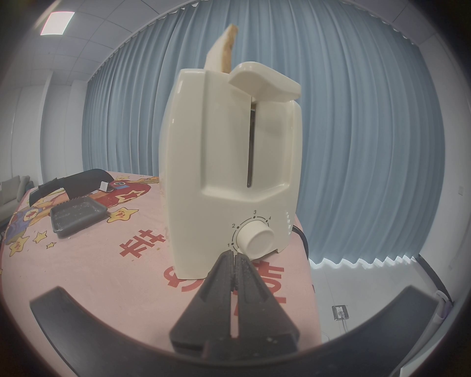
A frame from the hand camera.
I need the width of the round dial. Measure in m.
Roughly 0.030 m.
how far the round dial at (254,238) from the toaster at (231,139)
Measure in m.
Roughly 0.072 m.
